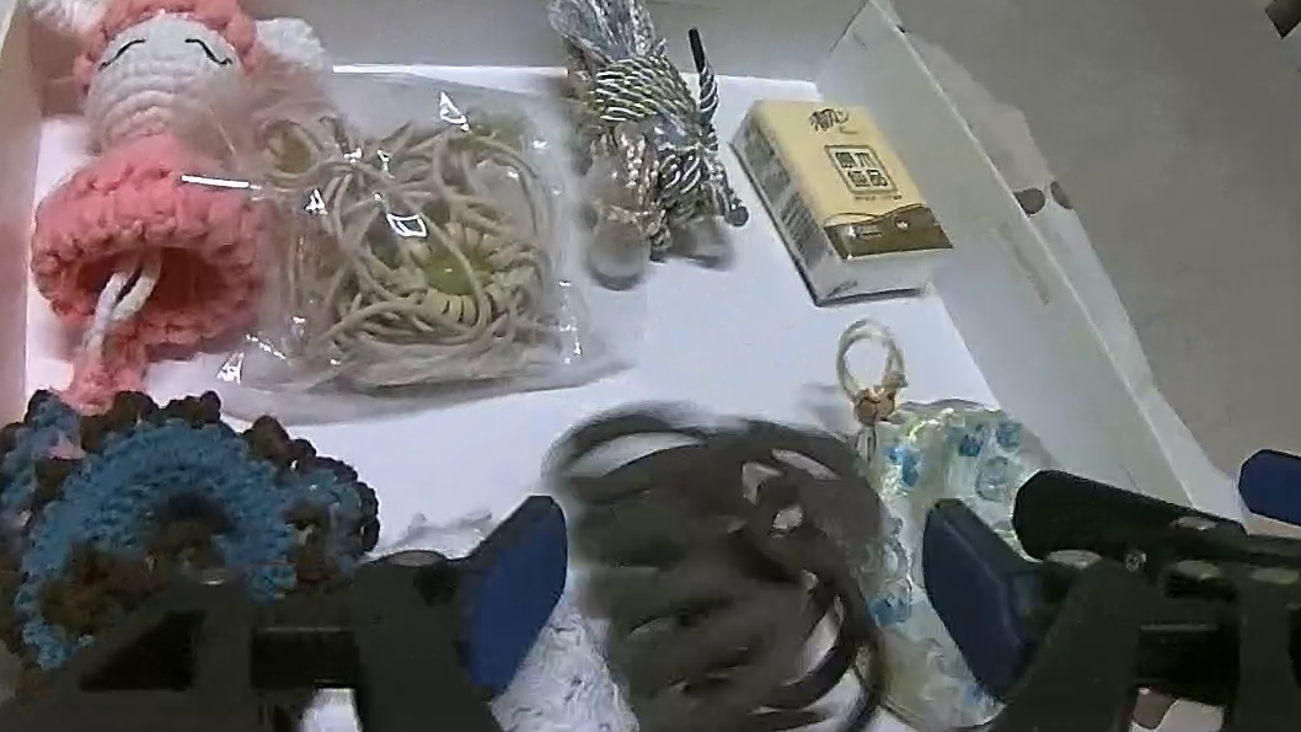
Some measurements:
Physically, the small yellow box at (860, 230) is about 78 millimeters in length.
